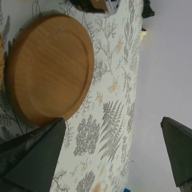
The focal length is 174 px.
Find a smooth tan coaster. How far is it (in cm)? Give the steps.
Location: (50, 68)
Edge pixels: (30, 123), (68, 16)
Apparent span = √((68 - 30)² + (123 - 16)²) = 114 px
Real span ≈ 8.3 cm
Depth = focal length · real span / apparent span = 174 · 8.3 / 114 = 12.7 cm
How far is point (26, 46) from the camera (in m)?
0.105
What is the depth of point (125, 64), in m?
0.283
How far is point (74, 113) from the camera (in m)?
0.183
